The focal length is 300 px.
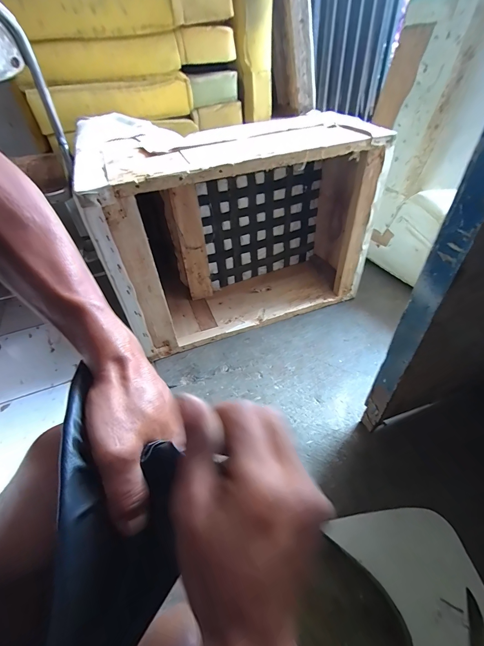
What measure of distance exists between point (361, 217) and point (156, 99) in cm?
89.2

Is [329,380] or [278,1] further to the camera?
[278,1]

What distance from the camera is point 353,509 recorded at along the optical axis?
0.598 metres

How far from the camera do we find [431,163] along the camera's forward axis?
94.9cm

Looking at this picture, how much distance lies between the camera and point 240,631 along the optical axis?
0.146 meters

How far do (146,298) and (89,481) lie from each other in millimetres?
612

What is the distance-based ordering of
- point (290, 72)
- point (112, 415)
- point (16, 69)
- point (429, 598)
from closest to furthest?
point (112, 415) → point (429, 598) → point (16, 69) → point (290, 72)

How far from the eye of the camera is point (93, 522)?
0.187 meters

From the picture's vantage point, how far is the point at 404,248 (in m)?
1.049

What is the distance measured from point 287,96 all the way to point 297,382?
1.249 m

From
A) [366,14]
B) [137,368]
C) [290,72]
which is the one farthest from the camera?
[366,14]

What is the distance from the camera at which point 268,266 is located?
1115 millimetres

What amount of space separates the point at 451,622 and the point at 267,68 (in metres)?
1.658

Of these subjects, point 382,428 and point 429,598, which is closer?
point 429,598

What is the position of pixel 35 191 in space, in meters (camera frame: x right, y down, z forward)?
(-0.155, -0.099, 0.227)

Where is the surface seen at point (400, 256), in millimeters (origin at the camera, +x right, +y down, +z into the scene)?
(564, -235, 1072)

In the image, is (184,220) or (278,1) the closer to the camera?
(184,220)

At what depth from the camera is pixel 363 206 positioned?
820mm

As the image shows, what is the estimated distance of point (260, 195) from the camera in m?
0.932

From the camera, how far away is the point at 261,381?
2.717 ft

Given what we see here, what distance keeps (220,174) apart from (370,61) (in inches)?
75.52

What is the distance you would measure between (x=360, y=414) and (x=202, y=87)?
1273 mm

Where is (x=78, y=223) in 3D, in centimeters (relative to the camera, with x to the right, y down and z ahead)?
(-71.3, -43.2, 131.9)
